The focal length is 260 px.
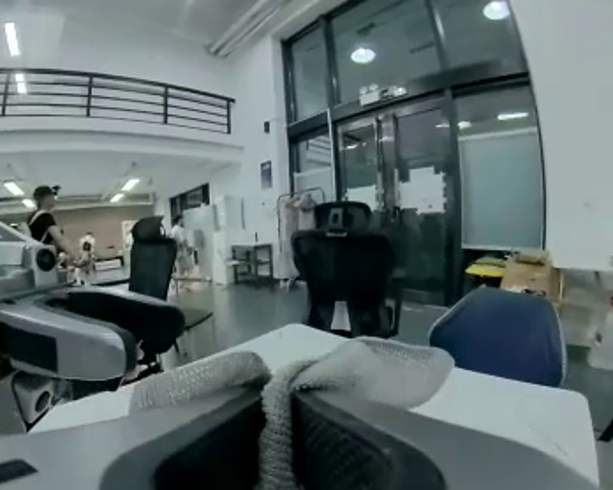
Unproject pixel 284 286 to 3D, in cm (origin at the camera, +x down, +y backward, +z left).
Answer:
(65.3, -411.8, 34.4)

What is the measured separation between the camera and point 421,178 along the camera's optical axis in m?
3.02

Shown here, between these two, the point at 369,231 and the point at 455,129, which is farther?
the point at 455,129

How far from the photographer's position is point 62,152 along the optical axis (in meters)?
2.73

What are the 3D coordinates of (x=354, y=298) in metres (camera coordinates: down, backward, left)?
(0.272, -1.327, -0.248)

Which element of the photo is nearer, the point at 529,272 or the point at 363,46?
the point at 529,272

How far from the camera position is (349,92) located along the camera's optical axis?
11.516 ft

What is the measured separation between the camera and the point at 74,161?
309.0cm

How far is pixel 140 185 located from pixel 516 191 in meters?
6.00

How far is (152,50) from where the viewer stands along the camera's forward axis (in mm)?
3292

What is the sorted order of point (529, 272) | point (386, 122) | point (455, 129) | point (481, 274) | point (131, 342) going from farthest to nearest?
point (386, 122)
point (455, 129)
point (481, 274)
point (529, 272)
point (131, 342)

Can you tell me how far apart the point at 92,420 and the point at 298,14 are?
191.86 inches

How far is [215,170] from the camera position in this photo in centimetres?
516.0

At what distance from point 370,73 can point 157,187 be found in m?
4.43

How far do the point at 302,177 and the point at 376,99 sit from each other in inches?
64.41

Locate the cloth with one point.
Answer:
[289, 386]

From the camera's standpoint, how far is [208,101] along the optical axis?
422.0cm

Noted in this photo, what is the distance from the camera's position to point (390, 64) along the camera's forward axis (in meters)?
3.04
